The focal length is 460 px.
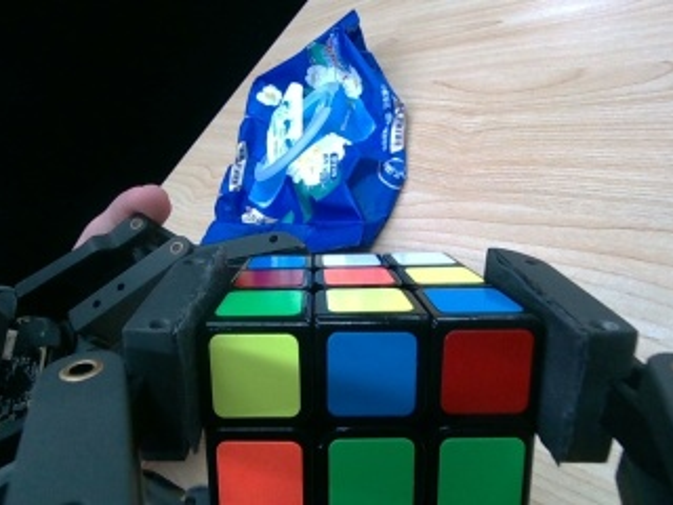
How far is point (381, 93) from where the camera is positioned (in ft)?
1.030

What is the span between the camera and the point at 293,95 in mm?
328

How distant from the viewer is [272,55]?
20.71 inches

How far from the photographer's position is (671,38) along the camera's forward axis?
23.8cm

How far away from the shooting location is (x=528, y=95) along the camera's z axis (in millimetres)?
270

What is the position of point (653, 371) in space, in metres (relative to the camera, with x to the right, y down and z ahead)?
(0.045, 0.017, 0.067)

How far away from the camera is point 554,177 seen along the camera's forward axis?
228mm

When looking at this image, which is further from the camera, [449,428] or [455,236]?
[455,236]

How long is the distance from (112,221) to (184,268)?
0.347 ft

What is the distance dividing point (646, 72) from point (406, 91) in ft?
0.493

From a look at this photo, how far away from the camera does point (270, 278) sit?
0.099 meters

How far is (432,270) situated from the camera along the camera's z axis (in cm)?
10.7

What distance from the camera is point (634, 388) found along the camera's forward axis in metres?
0.070

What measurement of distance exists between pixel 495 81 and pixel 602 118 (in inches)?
3.16

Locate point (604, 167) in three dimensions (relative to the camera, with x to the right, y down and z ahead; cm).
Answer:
(12.5, -4.0, 21.7)

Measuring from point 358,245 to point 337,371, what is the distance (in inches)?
7.75

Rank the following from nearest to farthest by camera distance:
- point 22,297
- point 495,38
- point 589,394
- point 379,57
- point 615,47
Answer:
point 589,394 → point 22,297 → point 615,47 → point 495,38 → point 379,57

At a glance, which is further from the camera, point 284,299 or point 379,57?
point 379,57

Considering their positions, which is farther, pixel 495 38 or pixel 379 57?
pixel 379 57

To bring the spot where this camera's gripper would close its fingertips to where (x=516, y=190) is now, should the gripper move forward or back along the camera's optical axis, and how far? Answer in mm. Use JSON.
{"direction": "forward", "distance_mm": 123}

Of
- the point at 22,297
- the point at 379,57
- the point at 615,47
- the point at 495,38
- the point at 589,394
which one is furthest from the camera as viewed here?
the point at 379,57

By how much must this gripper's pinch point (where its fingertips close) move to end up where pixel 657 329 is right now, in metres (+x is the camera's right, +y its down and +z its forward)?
(0.111, 0.019, 0.056)

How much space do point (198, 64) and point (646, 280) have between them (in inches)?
27.12

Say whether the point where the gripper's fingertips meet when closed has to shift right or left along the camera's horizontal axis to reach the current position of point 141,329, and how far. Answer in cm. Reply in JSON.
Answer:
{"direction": "left", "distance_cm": 3.4}

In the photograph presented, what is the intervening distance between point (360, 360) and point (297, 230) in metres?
0.214

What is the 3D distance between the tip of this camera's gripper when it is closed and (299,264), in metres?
0.017

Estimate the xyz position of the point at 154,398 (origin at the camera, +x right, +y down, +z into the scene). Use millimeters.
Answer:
(-28, 23, 69)
